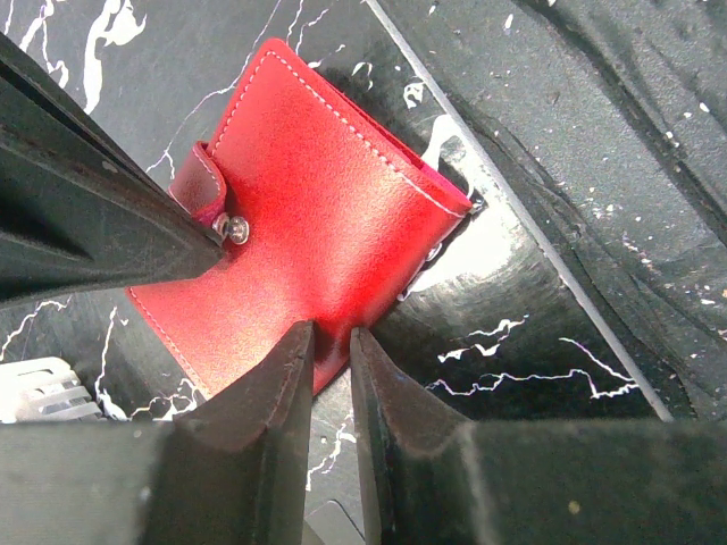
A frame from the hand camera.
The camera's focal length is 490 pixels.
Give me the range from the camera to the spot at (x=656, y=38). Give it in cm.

12 cm.

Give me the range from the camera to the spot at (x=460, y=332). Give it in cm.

14 cm.

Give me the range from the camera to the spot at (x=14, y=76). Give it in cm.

10 cm.

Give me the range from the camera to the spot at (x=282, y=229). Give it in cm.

15 cm.

